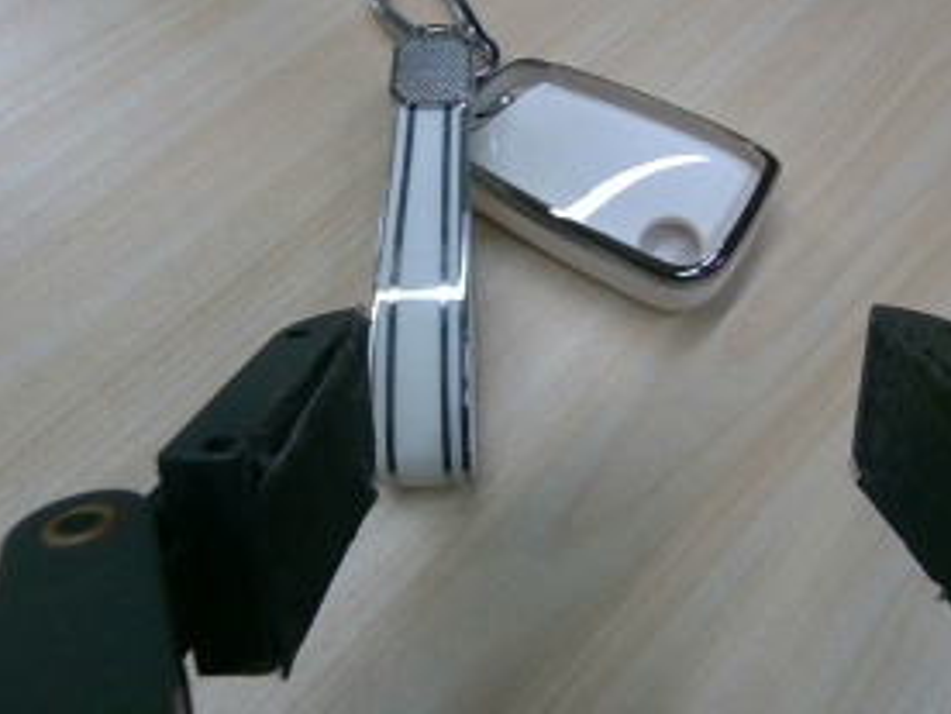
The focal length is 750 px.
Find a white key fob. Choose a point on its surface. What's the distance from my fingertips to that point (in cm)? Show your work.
Where the fingertips would meet: pixel (622, 350), depth ≈ 11.4 cm
White key fob: pixel (615, 177), depth ≈ 15.2 cm
Forward = object depth − fingertip depth = 15.2 − 11.4 = 3.8 cm
Right of the fingertips ≈ 0.2 cm
Down from the fingertips ≈ -3.2 cm
Straight-line distance = √(forward² + right² + down²) = √(3.8² + 0.2² + (-3.2)²) = 5.0 cm
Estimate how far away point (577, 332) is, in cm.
15.0
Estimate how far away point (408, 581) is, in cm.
12.9
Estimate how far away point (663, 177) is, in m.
0.151
